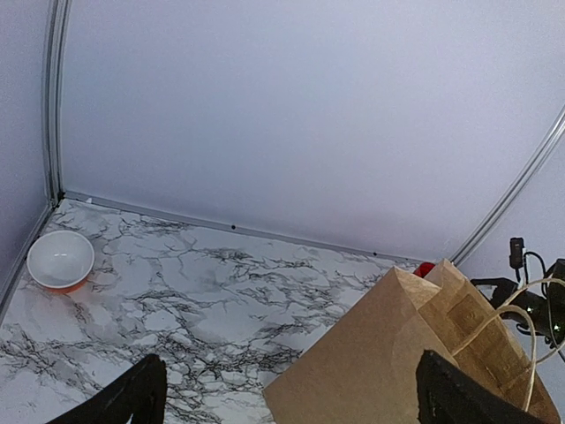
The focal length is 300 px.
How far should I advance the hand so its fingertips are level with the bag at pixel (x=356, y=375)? Projected onto the approach axis, the distance from the fingertips to the bag at pixel (x=356, y=375) comes to 10.9cm.
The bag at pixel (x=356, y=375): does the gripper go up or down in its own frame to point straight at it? In the gripper's frame, the vertical direction toward the bag at pixel (x=356, y=375) is down.
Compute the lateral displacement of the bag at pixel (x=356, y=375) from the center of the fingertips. The TCP must translate sideways to align with the bag at pixel (x=356, y=375), by 6.6cm right.
